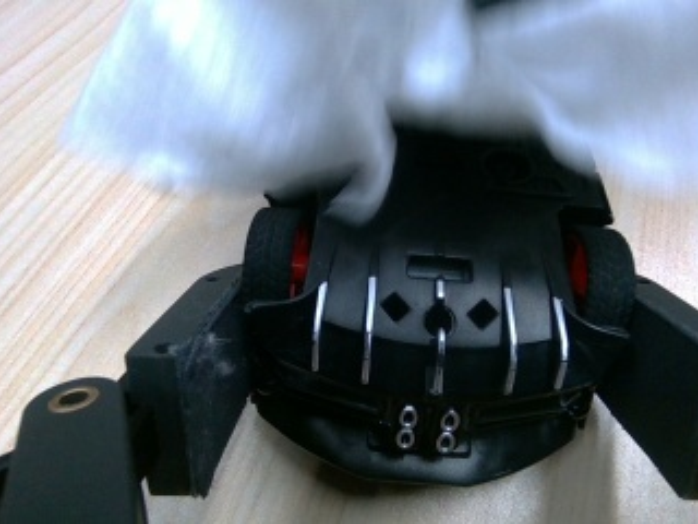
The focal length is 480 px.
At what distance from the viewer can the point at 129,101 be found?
0.079 meters

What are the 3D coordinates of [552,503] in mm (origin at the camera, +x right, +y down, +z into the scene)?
(41, 49, 93)

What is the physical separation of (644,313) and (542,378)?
0.020 metres

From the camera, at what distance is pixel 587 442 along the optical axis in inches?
3.85

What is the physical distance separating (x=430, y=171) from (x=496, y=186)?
0.46 inches

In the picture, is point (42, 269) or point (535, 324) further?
point (42, 269)

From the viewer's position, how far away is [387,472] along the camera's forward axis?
7.7 centimetres

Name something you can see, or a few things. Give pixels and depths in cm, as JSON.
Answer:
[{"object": "black toy car", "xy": [439, 328], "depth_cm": 7.0}]

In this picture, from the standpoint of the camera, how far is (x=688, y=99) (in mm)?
58

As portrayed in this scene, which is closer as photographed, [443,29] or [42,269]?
[443,29]

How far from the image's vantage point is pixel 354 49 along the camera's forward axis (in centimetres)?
6.8

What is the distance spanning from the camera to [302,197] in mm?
87

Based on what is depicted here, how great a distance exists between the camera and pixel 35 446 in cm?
5.3

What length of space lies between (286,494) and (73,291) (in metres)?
0.081

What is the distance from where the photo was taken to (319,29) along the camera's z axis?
68 millimetres

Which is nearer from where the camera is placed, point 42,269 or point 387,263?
point 387,263

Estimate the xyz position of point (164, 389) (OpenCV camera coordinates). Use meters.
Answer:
(-0.024, 0.017, 0.064)

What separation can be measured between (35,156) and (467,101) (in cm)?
15.6
